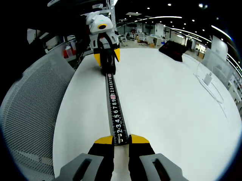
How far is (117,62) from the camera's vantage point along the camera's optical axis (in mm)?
355

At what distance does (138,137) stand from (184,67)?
0.452 meters

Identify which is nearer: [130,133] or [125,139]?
[125,139]

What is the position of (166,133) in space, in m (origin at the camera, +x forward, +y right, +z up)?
(0.125, 0.085, -0.073)

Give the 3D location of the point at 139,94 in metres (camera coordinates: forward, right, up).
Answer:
(0.201, 0.046, 0.001)

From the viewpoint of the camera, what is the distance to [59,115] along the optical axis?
0.165 m

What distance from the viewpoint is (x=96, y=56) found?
0.837ft

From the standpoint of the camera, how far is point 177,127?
12.8cm

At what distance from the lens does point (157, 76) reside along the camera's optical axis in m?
0.257

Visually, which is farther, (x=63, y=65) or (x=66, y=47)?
(x=66, y=47)

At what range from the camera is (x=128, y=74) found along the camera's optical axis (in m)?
0.271

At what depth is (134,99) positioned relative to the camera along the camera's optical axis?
0.191m

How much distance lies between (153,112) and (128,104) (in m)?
0.059

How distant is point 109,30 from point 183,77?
33.7cm

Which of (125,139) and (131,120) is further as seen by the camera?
(131,120)

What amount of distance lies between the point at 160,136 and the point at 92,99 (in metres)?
0.181

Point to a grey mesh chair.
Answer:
(30, 113)

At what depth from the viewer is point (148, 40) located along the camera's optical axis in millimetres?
3109
